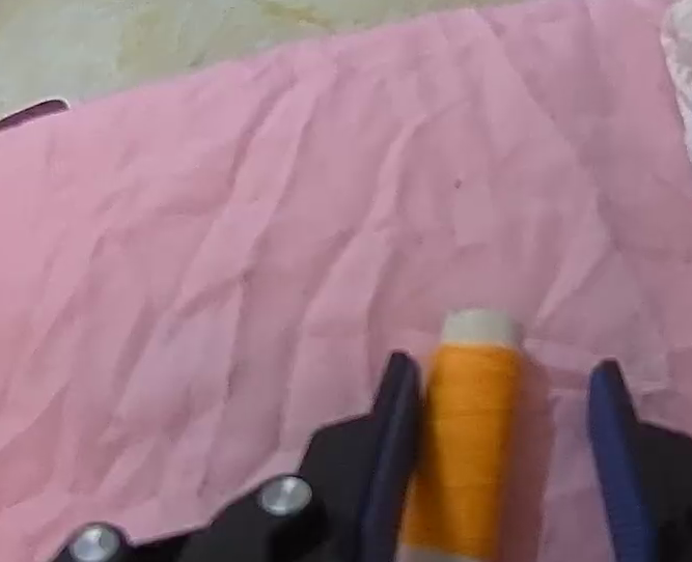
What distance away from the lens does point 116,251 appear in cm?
15.9

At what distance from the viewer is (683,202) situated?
0.14 meters

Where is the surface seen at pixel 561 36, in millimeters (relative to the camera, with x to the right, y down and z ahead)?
(65, -76, 179)

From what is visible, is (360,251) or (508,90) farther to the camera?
(508,90)

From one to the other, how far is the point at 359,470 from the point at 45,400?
8.9 centimetres

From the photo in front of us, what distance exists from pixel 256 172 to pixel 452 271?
0.06m

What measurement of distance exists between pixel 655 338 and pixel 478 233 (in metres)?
0.05

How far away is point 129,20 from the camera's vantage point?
5.458ft

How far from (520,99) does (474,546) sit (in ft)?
0.39

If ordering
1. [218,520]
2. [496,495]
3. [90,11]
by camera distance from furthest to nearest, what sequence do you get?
[90,11] → [496,495] → [218,520]

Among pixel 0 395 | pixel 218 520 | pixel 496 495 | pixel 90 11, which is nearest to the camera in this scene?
pixel 218 520

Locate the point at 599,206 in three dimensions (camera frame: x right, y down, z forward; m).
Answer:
(0.060, -0.018, 0.144)

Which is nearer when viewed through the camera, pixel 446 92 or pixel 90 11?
pixel 446 92

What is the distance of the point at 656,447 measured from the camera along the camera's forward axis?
88mm

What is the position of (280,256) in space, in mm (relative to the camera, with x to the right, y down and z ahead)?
(-15, -6, 150)

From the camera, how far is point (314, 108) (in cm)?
17.5

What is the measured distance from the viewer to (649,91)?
0.533 ft

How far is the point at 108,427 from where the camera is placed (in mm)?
134

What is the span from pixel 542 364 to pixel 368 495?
0.06 m

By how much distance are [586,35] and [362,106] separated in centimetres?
7.5

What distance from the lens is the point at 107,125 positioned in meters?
0.19

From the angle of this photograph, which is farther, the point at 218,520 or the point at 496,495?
the point at 496,495

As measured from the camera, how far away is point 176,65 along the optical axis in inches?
58.89
